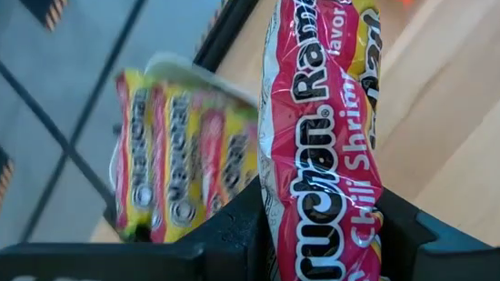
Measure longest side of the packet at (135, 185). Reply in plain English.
Measured along its longest side, the packet at (135, 185) is about 13.2 cm.
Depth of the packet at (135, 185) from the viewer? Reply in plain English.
The packet at (135, 185) has a depth from the camera of 23.1 cm.
